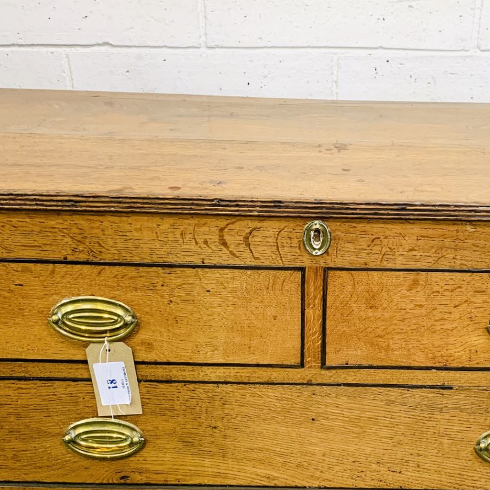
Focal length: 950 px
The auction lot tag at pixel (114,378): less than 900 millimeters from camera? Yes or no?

No.

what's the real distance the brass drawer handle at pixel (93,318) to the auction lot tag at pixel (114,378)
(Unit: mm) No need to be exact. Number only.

83

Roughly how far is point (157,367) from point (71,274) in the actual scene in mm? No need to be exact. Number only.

154

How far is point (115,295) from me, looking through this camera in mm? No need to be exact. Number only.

1127

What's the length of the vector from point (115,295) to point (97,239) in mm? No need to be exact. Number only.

74

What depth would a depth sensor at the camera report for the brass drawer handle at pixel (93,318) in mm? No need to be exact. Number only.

1129

